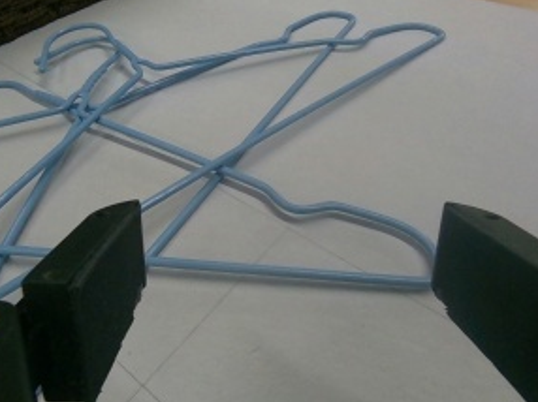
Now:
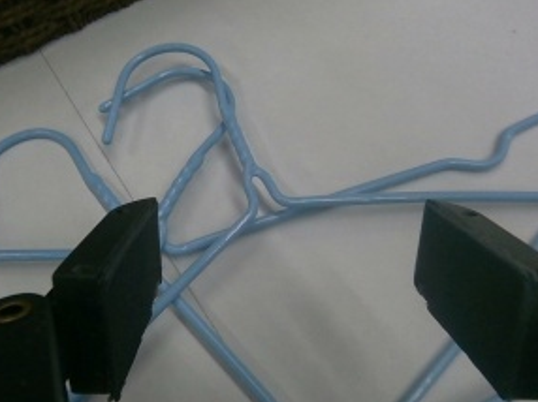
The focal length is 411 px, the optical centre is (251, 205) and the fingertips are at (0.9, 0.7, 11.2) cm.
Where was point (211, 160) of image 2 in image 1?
[112, 72]
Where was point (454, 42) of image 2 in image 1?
[252, 2]
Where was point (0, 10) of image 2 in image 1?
out of view
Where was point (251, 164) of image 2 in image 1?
[135, 58]
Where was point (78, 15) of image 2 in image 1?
[10, 28]
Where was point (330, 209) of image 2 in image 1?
[191, 76]
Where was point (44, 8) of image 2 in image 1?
out of view
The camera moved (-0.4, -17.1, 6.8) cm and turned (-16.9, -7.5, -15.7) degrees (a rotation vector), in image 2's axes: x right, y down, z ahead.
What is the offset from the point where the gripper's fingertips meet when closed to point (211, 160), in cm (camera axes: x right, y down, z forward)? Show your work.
In image 1: (112, 72)
Lens distortion: small
Corrected for the turn = (112, 72) rotated by (16.9, 7.5, 15.7) degrees = (215, -105)
Parallax in y = -105 - 160 = -265 px
Pixels from centre = -105 - 205 = -310 px
Depth = (focal length * move down - pixels from centre * move ahead) / parallax = (411 * (-17.1) - (-310) * 6.8) / (-265) = (-7028.1 - (-2108)) / (-265) = -4920.1 / (-265) = 18.6 cm
Right of the camera = (x - centre x) * depth / focal length = (211 - 251) * 18.6 / 411 = -1.8 cm
Down from the camera = (y - centre y) * depth / focal length = (160 - 205) * 18.6 / 411 = -2.0 cm
Offset = (right, down, depth) - fingertips = (-1.8, -2.0, 18.6) - (0.9, 0.7, 11.2) = (-2.7, -2.7, 7.4) cm
Between the fingers? no
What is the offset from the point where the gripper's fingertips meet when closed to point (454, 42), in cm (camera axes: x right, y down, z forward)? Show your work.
In image 1: (252, 2)
Lens distortion: small
Corrected for the turn = (252, 2) rotated by (16.9, 7.5, 15.7) degrees = (401, -167)
Parallax in y = -167 - 42 = -209 px
Pixels from centre = -167 - 205 = -372 px
Depth = (focal length * move down - pixels from centre * move ahead) / parallax = (411 * (-17.1) - (-372) * 6.8) / (-209) = (-7028.1 - (-2529.6)) / (-209) = -4498.5 / (-209) = 21.5 cm
Right of the camera ~ 10.7 cm
Down from the camera ~ -8.7 cm
Offset = (right, down, depth) - fingertips = (10.7, -8.7, 21.5) - (0.9, 0.7, 11.2) = (9.8, -9.4, 10.3) cm
Between the fingers? no
